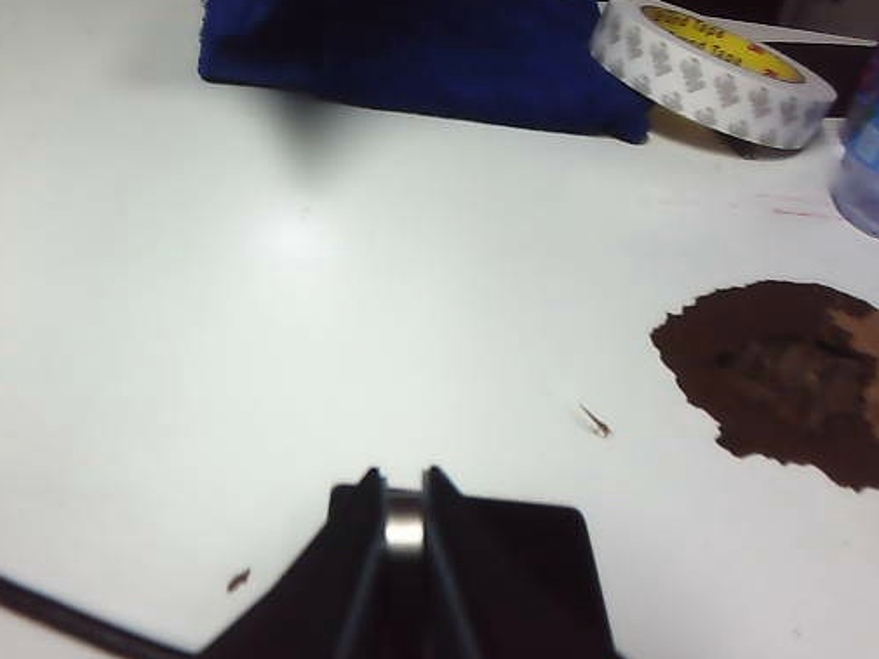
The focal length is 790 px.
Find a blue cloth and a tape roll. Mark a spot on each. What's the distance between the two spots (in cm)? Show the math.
Blue cloth: at (342, 25), depth ≈ 37.5 cm
Tape roll: at (724, 80), depth ≈ 33.4 cm
Gap in the image plane ≈ 16.8 cm
Depth gap = 37.5 - 33.4 = 4.1 cm
Straight-line distance = sqrt(gap in the image plane^2 + depth gap^2) = sqrt(16.8^2 + 4.1^2) = 17.3 cm
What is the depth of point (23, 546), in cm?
15.1
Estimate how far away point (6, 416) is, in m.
0.174
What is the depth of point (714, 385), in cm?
22.6
